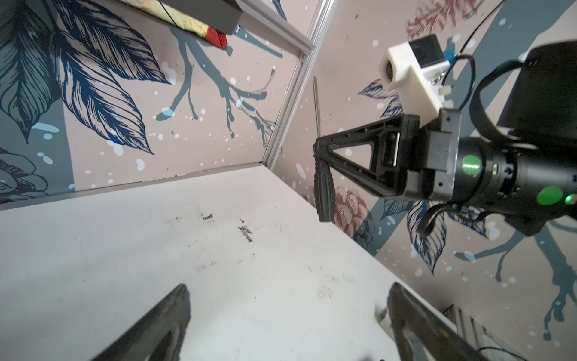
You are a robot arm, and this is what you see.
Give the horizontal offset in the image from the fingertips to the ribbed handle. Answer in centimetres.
3.8cm to the right, more or less.
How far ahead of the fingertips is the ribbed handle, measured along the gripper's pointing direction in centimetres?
Around 10.5cm to go.
